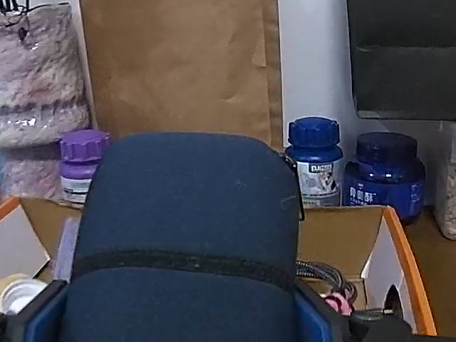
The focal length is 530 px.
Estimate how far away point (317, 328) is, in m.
0.104
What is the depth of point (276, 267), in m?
0.124
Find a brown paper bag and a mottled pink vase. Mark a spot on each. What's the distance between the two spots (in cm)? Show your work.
Brown paper bag: at (182, 48), depth ≈ 51.8 cm
Mottled pink vase: at (28, 83), depth ≈ 52.8 cm
Difference across the image ≈ 16.3 cm
Depth difference = 52.8 − 51.8 = 1.0 cm
Distance = √(difference across the image² + depth difference²) = √(16.3² + 1.0²) = 16.3 cm
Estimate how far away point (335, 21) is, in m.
0.537
